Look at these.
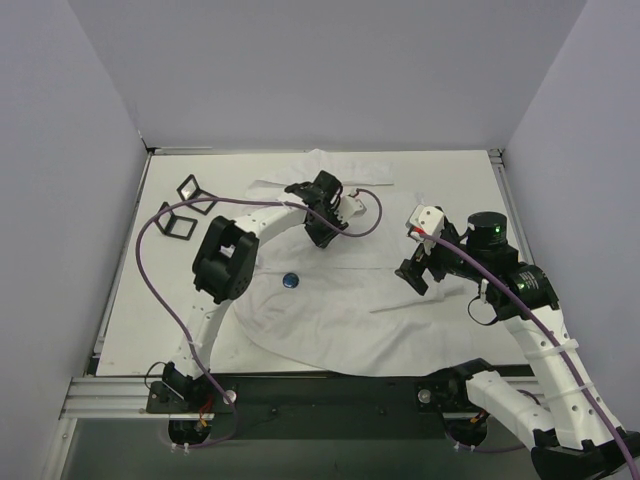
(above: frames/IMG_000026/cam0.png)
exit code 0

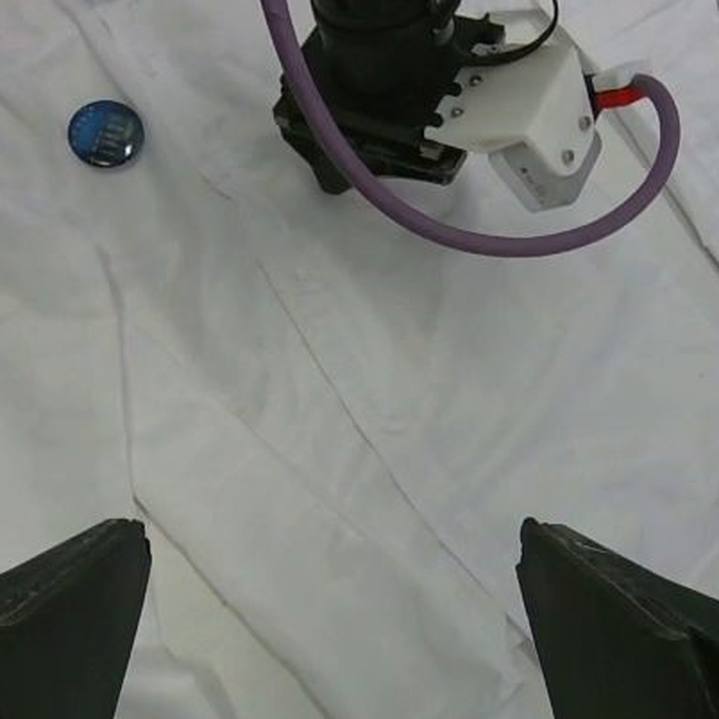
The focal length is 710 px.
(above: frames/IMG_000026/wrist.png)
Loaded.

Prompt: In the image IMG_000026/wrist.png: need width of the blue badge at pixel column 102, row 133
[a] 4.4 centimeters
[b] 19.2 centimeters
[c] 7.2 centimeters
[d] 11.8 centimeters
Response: a

